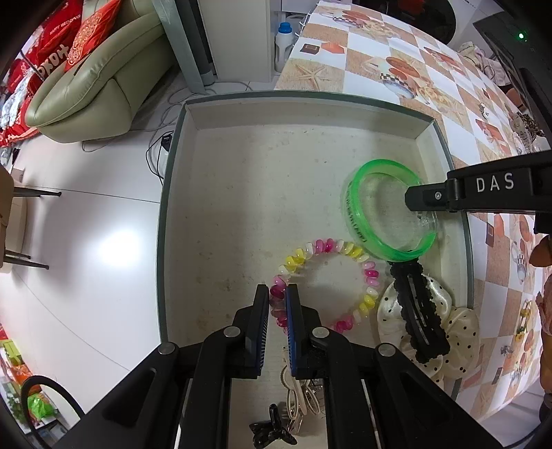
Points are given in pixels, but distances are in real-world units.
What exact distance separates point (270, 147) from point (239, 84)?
96.5cm

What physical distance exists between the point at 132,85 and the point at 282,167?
803 mm

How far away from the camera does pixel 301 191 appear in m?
0.147

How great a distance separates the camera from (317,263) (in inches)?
5.37

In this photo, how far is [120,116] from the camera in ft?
1.772

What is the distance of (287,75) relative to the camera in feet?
0.563

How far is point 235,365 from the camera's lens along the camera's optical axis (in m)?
0.063

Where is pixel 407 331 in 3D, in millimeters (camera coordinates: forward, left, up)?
(107, -81, -60)

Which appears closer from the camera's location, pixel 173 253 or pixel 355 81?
pixel 173 253

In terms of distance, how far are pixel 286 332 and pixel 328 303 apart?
33 millimetres

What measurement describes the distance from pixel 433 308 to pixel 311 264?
9.4cm

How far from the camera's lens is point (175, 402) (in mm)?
47

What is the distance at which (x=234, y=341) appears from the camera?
7.1 cm

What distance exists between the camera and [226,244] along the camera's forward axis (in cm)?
13.9

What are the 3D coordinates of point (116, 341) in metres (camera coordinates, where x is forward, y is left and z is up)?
(0.645, 0.709, -0.458)

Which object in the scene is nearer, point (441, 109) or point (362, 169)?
point (362, 169)

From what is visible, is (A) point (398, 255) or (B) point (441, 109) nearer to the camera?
(A) point (398, 255)

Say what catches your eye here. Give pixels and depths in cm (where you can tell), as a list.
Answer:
- sofa [97, 83]
- bangle [359, 214]
- black hair clip [417, 311]: 11.1 cm
- cream polka-dot scrunchie [459, 325]
- small black clip [269, 432]
- pink-and-yellow bead bracelet [348, 249]
